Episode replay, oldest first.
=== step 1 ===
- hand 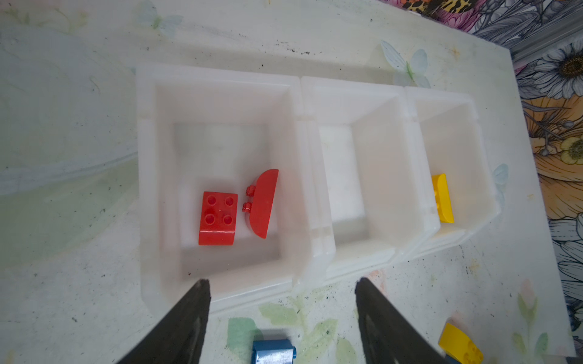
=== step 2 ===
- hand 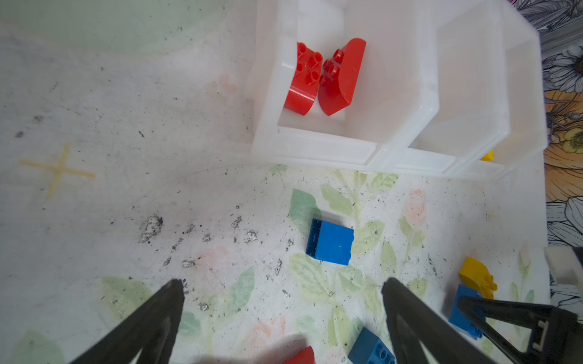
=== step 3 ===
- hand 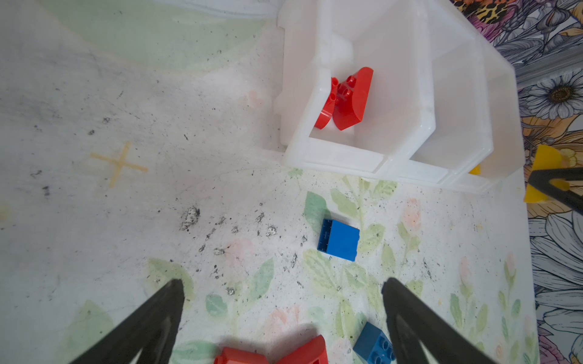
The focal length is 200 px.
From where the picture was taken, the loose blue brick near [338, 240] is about 19.9 cm away.
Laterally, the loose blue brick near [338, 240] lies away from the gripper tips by 5.2 cm right.
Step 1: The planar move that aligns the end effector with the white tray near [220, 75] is 4.8 cm left and 8.2 cm up.
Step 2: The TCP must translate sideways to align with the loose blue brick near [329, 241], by 3.8 cm right.
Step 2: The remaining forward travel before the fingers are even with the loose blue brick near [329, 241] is 7.2 cm.
